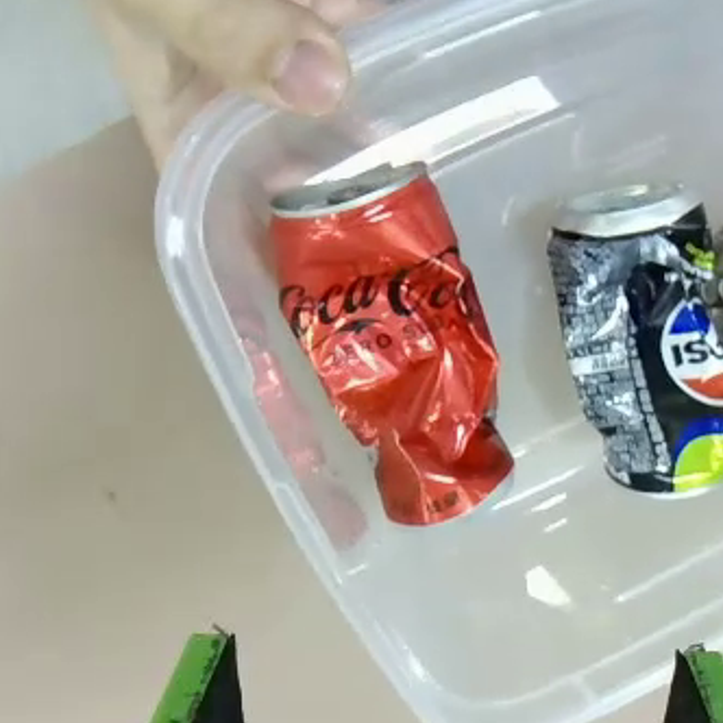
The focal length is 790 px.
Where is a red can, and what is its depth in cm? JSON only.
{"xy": [377, 292], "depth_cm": 23.6}
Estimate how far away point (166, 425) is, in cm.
40.4
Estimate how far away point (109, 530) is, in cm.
41.6
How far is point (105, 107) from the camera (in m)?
1.032
